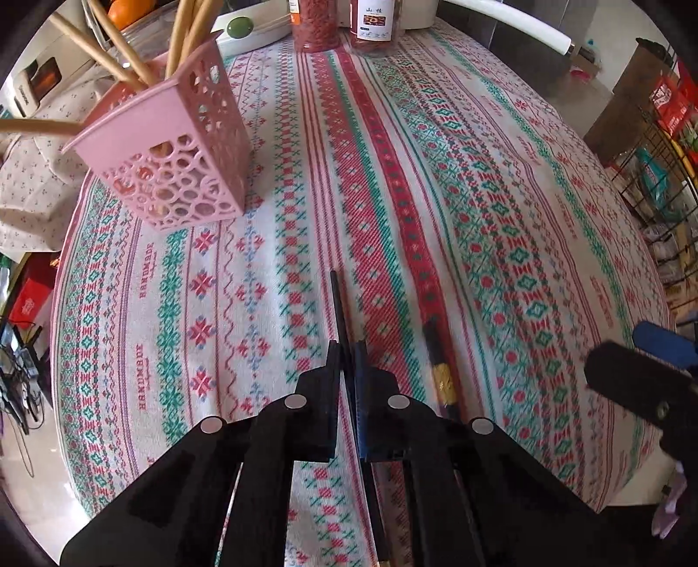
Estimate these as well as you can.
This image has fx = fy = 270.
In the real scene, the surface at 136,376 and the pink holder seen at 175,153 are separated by 13.0 cm, point to point.
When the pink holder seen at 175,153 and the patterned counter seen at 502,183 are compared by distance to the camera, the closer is the pink holder.
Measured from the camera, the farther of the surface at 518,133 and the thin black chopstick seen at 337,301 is the surface at 518,133.
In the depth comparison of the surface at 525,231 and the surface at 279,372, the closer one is the surface at 279,372.
